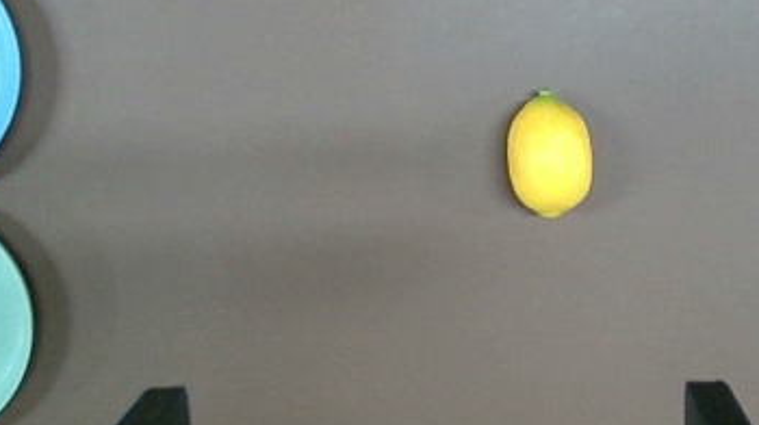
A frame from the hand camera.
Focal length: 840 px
Work out how far the lemon is from the camera's viewpoint.
(1) 0.30 m (2) 0.59 m
-> (2)
How long would the lemon be if I held it up to a ruler?
(1) 0.16 m (2) 0.09 m
-> (2)
How far should the jaws open to grab the lemon?
(1) 0.12 m (2) 0.23 m (3) 0.06 m
-> (3)
